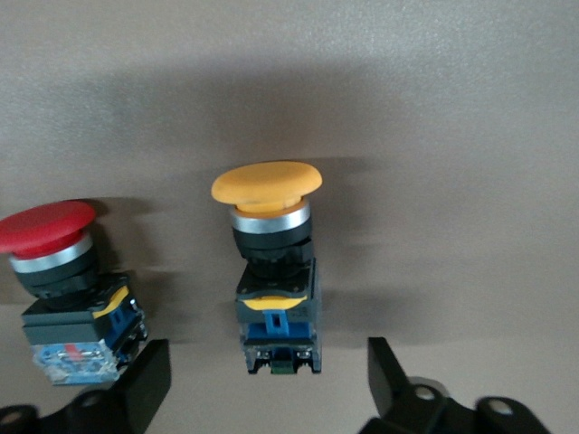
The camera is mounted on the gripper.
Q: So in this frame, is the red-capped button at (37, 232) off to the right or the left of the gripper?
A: Left.
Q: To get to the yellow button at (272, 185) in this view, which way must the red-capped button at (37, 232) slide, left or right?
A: Right.
